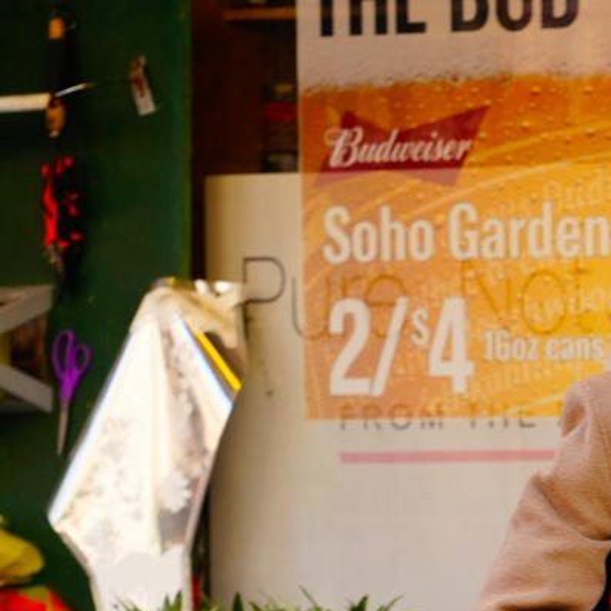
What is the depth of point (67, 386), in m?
13.992
